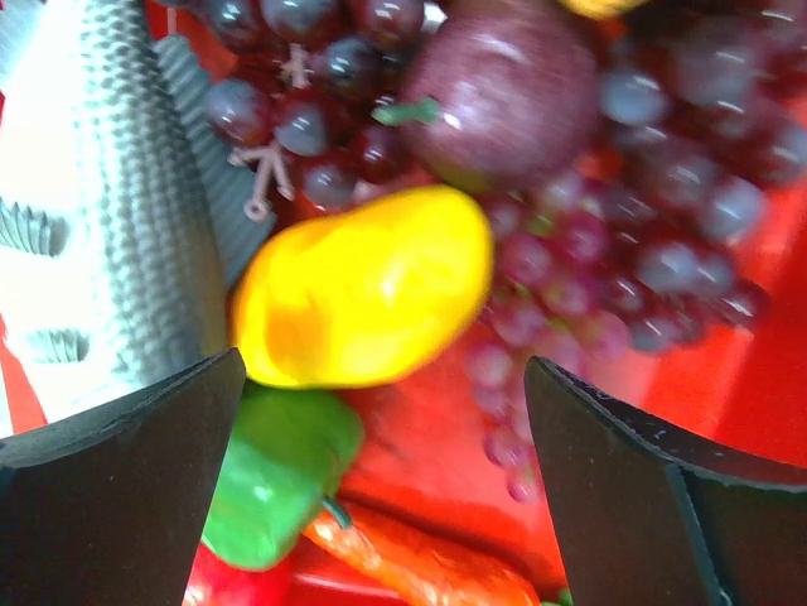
(1) Is there more horizontal room between the grey fish and the left edge of the photo than between it and the right edge?
Solution: no
(2) Which side of the green pepper at (x=295, y=441) is the midpoint between the grey fish and the green pepper at (x=295, y=441), left or right?
Solution: left
(3) If paint floods the photo upward from the bottom, does the green pepper at (x=295, y=441) stay clear of it longer than the grey fish?
Solution: no
(4) A scan reads the image's pixels row by row starting from the top. Which does it reach first, the green pepper at (x=295, y=441) or the grey fish?
Solution: the grey fish
